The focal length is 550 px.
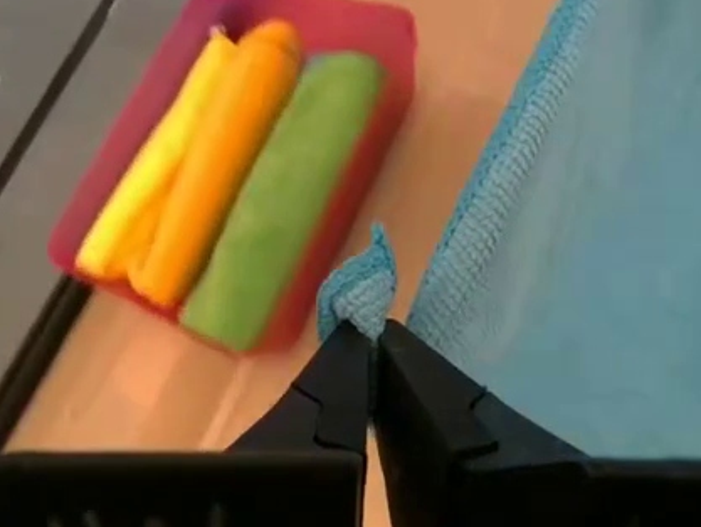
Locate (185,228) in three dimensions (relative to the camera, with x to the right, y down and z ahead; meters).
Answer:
(-0.106, -0.023, 0.343)

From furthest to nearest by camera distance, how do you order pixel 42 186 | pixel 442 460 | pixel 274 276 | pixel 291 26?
pixel 42 186 > pixel 291 26 > pixel 274 276 > pixel 442 460

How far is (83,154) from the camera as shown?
1621 millimetres

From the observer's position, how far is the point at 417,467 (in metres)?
0.07

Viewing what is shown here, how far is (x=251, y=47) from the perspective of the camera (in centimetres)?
37.6

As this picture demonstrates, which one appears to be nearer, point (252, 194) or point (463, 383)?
point (463, 383)

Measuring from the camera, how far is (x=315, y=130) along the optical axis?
13.36 inches

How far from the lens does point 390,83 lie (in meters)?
0.36

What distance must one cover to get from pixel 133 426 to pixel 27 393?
0.09 meters

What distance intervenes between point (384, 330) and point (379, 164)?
0.30 meters

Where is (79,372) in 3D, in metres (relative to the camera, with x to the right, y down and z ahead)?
(-0.208, 0.084, 0.405)

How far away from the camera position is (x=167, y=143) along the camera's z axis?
0.39 m

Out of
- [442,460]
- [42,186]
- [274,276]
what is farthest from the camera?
[42,186]

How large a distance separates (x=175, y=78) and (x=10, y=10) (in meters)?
2.01

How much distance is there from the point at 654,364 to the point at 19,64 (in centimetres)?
212.2

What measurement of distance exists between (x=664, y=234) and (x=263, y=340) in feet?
0.81

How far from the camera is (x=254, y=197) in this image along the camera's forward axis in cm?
33.4

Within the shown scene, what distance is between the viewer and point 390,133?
389mm

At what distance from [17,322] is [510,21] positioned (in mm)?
1565

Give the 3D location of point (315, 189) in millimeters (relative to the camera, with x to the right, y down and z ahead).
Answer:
(-22, -45, 330)

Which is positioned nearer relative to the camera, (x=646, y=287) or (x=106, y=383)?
(x=646, y=287)

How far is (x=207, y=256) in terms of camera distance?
0.35 meters

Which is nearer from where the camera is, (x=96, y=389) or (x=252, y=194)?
(x=252, y=194)
